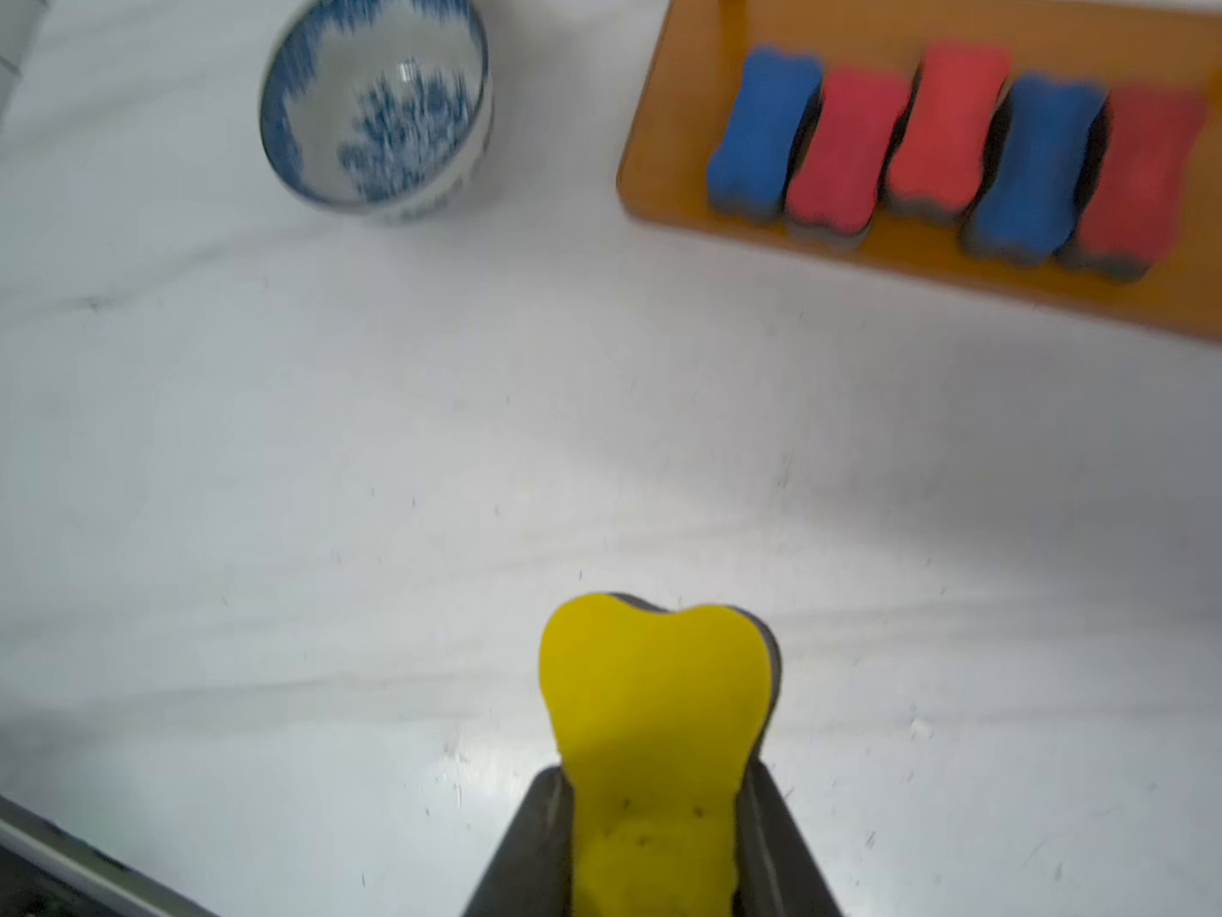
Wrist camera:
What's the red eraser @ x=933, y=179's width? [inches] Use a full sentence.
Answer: To fit around the red eraser @ x=933, y=179, the fingers should spread 1.3 inches.
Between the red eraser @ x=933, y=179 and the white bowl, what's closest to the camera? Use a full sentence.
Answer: Checking the red eraser @ x=933, y=179 against the white bowl, the one with less depth is the red eraser.
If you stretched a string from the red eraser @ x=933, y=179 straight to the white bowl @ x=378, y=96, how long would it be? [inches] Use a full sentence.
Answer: The red eraser @ x=933, y=179 and the white bowl @ x=378, y=96 are 11.5 inches apart.
